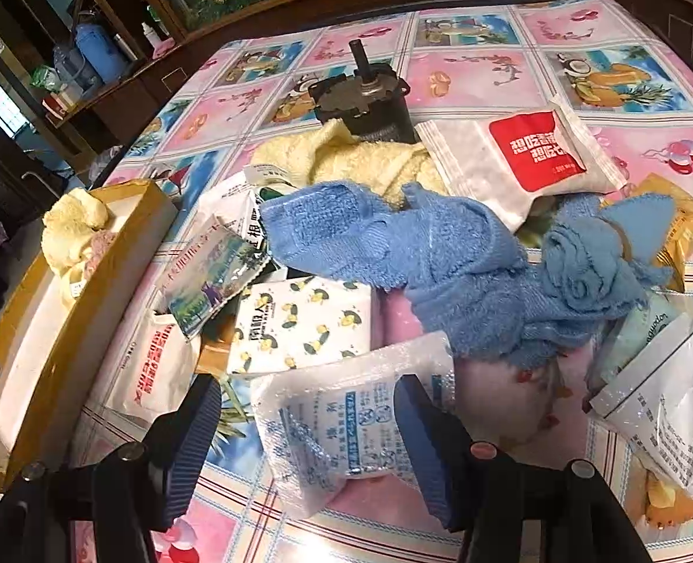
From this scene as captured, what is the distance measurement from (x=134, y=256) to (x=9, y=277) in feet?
11.677

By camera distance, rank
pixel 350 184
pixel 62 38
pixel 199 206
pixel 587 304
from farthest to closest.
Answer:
pixel 62 38 → pixel 199 206 → pixel 350 184 → pixel 587 304

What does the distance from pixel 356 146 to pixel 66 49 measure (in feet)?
6.214

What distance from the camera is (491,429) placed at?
0.447 ft

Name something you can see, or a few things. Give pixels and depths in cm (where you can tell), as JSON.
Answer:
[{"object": "dark metal motor", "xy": [364, 102], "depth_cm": 19.5}, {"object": "clear plastic packet", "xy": [347, 429]}, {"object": "blue towel", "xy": [434, 266], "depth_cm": 13.1}]

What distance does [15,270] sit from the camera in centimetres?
226.1

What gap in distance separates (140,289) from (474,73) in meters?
0.356

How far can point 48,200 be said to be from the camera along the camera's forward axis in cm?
260.9

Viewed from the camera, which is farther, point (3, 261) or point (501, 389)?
point (3, 261)

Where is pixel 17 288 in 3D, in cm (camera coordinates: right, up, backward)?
(-36.2, -0.6, -27.5)

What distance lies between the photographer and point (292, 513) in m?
0.127

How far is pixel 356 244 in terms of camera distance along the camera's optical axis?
0.567 feet

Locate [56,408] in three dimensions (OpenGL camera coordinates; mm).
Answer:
(-201, -90, -180)

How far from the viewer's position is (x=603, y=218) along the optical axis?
0.383ft

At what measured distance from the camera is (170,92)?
1254 millimetres

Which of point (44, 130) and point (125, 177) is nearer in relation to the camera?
point (125, 177)

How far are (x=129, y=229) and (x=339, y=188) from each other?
178mm

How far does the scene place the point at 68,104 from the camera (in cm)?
132.0
